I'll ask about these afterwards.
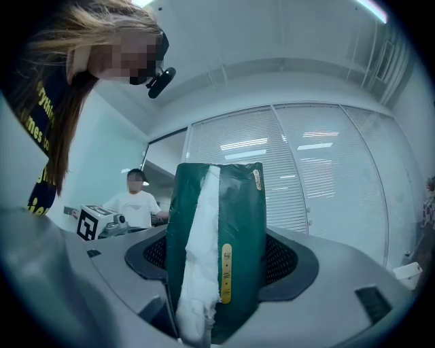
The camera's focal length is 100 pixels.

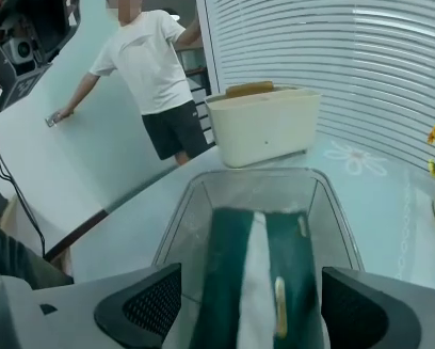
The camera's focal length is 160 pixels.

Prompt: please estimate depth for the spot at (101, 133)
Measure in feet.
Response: roughly 5 feet

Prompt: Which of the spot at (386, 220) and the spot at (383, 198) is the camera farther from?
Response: the spot at (383, 198)

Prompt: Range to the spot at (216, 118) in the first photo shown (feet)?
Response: roughly 4 feet

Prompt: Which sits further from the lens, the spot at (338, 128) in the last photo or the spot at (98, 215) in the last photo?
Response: the spot at (98, 215) in the last photo

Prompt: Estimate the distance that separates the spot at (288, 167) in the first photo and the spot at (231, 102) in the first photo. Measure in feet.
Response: roughly 4 feet

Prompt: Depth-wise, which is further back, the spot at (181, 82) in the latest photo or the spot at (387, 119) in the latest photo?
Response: the spot at (181, 82) in the latest photo

